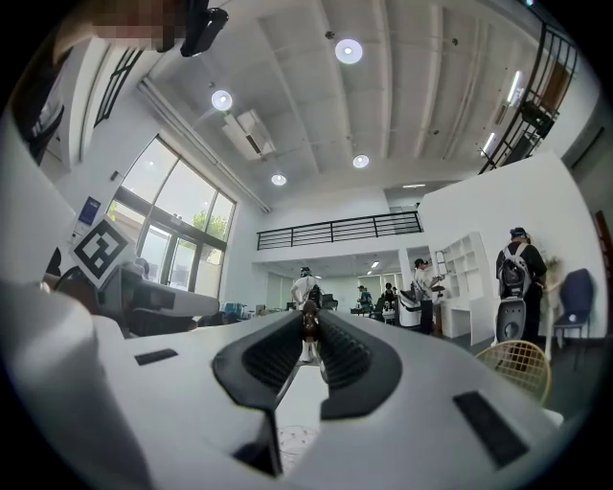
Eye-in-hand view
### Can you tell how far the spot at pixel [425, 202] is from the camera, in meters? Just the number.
3.255

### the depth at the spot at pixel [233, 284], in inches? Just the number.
169.2

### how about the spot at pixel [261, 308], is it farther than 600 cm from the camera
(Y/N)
N

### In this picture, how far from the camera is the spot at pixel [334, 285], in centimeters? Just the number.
589.1

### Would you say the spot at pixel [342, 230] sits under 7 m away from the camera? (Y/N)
Y

